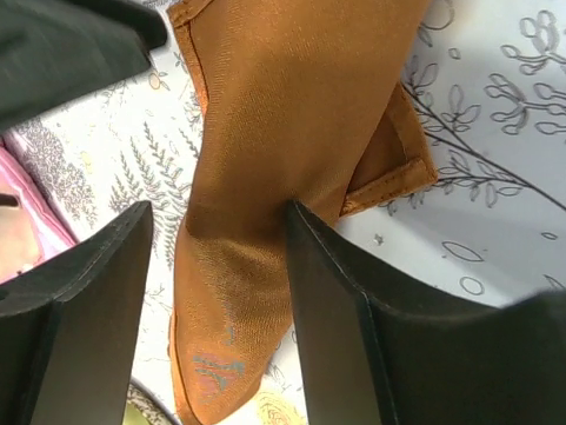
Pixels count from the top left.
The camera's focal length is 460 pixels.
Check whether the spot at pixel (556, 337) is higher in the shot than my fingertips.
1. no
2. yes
1

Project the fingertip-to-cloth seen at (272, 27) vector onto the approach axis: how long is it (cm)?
1.7 centimetres

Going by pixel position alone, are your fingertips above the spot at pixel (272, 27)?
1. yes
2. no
2

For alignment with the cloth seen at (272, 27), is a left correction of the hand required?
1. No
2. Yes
1

